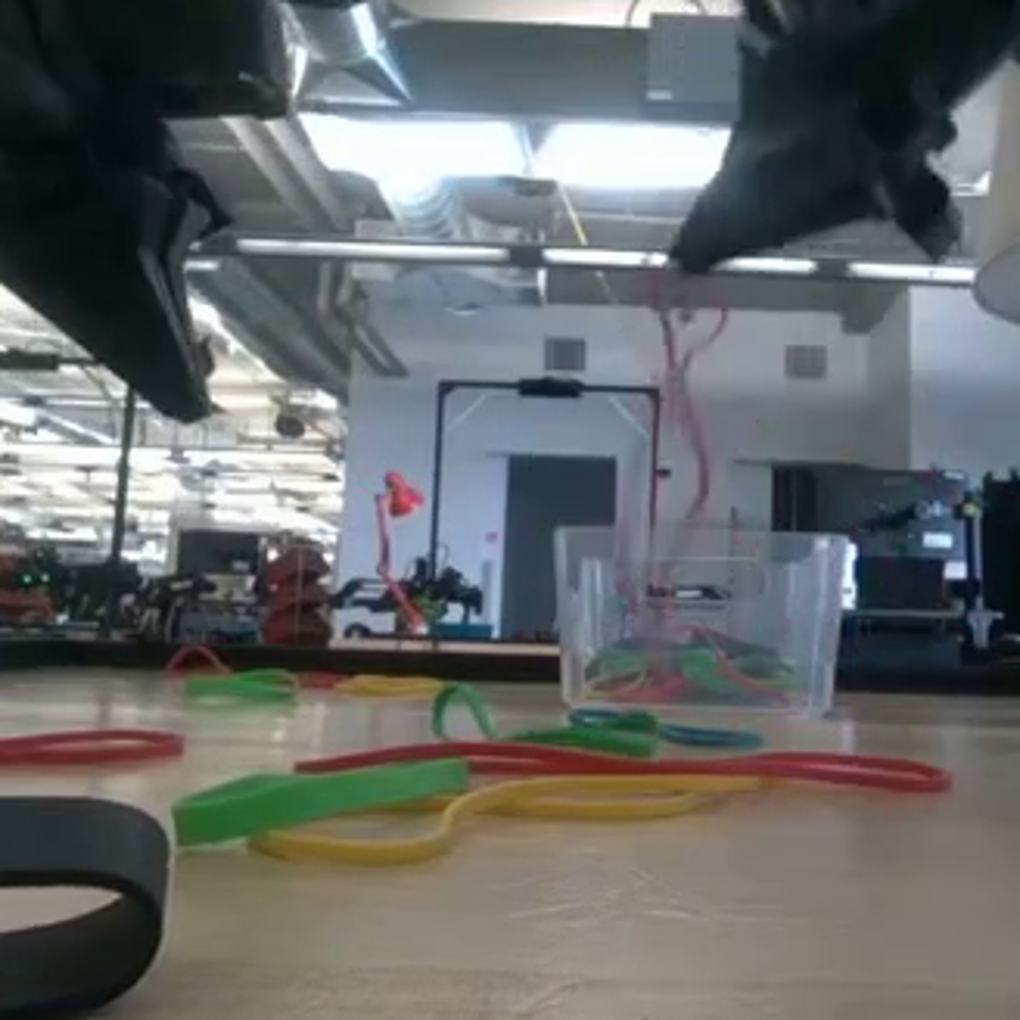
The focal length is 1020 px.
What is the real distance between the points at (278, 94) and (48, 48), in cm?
6.7
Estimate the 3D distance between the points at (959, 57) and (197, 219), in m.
0.269
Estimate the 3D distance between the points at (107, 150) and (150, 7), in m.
0.045
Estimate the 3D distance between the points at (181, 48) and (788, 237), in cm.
21.0
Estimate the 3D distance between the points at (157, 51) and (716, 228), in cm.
18.9
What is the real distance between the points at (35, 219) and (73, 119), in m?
0.054
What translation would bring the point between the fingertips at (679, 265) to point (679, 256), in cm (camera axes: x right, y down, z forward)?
0.0, -0.2, -0.5
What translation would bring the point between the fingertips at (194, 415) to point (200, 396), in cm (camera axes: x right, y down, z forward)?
0.4, -0.6, -0.5
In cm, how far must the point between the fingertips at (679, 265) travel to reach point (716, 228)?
2.3
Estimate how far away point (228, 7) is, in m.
0.314
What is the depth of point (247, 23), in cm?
31.7
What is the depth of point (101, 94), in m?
0.309
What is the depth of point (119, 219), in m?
0.320
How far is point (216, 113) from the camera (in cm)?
35.9
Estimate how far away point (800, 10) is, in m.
0.275
